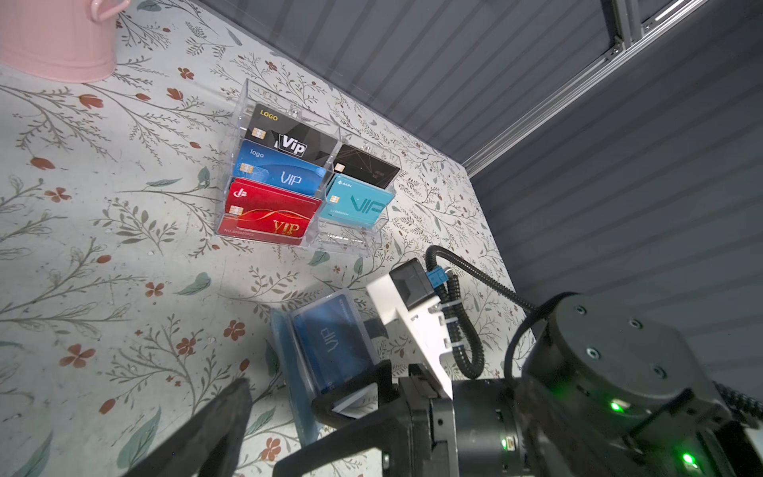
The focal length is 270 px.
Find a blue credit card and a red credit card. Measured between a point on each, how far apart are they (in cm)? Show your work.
Blue credit card: pixel (266, 166), depth ≈ 26.5 cm
Red credit card: pixel (268, 209), depth ≈ 27.5 cm
Gap across the image ≈ 3.9 cm
Depth gap = 27.5 - 26.5 = 1.0 cm
Distance = sqrt(gap across the image^2 + depth gap^2) = sqrt(3.9^2 + 1.0^2) = 4.0 cm
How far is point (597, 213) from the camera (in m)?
0.629
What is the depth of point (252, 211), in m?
0.267
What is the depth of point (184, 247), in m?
0.241
